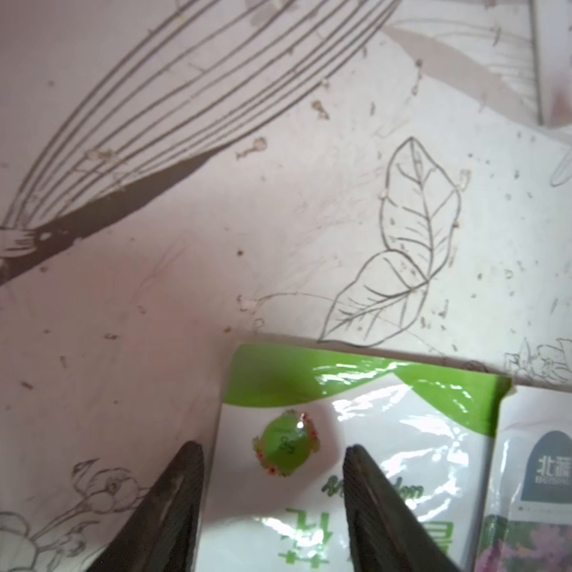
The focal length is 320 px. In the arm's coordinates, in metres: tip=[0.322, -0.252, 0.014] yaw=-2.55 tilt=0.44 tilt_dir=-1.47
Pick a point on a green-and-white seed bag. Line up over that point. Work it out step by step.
Green-and-white seed bag: at (358, 426)
Spot straight below the gripper: (274, 456)
Gap right in the image: about 0.027 m
Gap up in the image: about 0.006 m
Image right, in the arm's axes = (cos(yaw), sin(yaw)) = (cos(-2.55), sin(-2.55)) = (-0.830, -0.558)
Image up, in the arm's axes = (-sin(yaw), cos(yaw)) = (0.558, -0.830)
Move = gap right * image right + gap up * image up = 0.027 * (-0.830, -0.558) + 0.006 * (0.558, -0.830) = (-0.019, -0.020) m
Goal = tip + move = (0.322, -0.252) + (-0.019, -0.020) = (0.303, -0.272) m
Distance to move = sqrt((-0.019)^2 + (-0.020)^2) = 0.028 m
Lined up before moving (within 0.02 m)? 0.028 >= 0.02, so no
